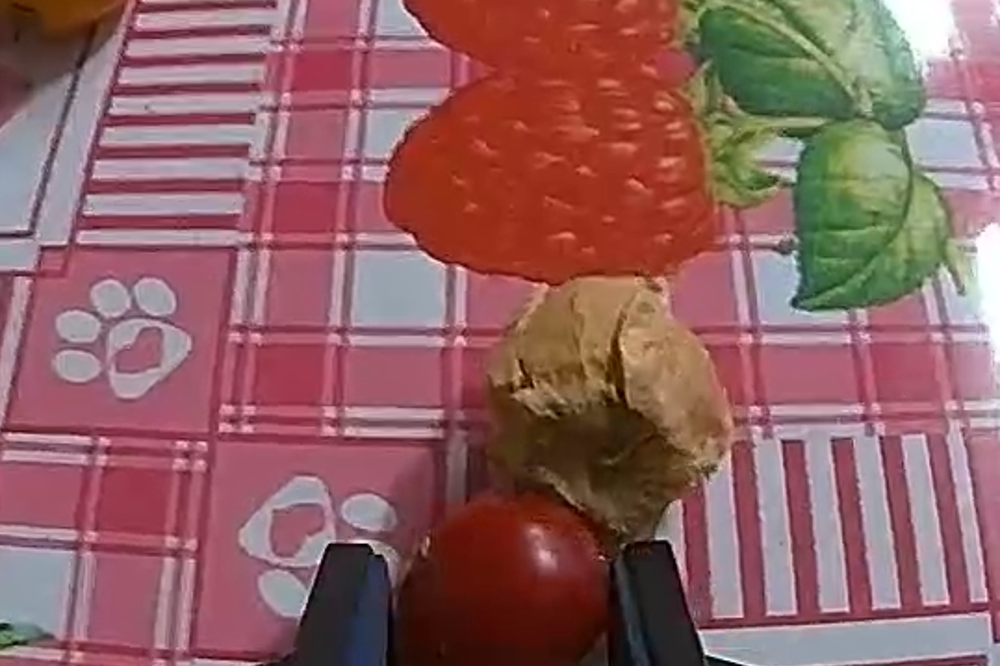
Query: Does the beige wrinkled fruit at pixel column 603, row 401 measure less than 2 inches from side to side?
Result: Yes.
Query: Give me the depth of the red fruit at pixel column 553, row 182. Reply in plain English.
Result: Around 6.4 inches.
Query: Could you estimate how far the beige wrinkled fruit at pixel column 603, row 401 is from the camera? Reply in plain English.
Result: Maybe 4.7 inches.
